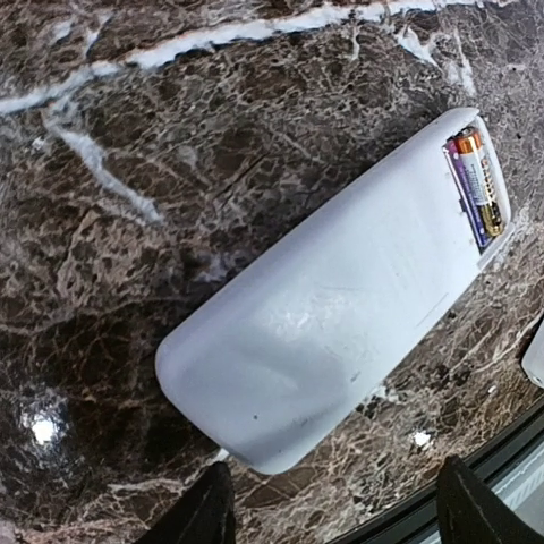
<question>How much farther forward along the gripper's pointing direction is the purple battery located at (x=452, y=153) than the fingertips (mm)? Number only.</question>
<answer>55</answer>
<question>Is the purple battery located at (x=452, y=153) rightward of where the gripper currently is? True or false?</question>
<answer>True</answer>
